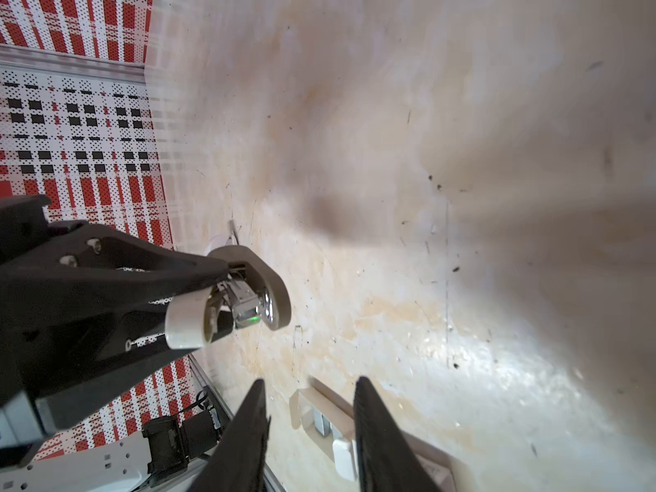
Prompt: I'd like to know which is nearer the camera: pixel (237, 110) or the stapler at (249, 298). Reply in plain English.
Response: In this photo, of pixel (237, 110) and the stapler at (249, 298), the one closer to the camera is the stapler at (249, 298).

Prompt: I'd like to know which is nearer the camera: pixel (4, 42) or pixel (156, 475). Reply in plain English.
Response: In this photo, of pixel (4, 42) and pixel (156, 475), the one closer to the camera is pixel (156, 475).

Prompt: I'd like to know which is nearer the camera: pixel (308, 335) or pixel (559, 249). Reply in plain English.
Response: In this photo, of pixel (308, 335) and pixel (559, 249), the one closer to the camera is pixel (559, 249).

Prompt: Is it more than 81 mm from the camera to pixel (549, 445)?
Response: yes

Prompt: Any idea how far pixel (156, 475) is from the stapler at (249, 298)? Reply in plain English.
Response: A string stretched from pixel (156, 475) to the stapler at (249, 298) would measure 465 mm.

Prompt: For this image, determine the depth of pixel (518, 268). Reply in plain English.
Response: From the viewpoint of this photo, pixel (518, 268) is 101 mm away.

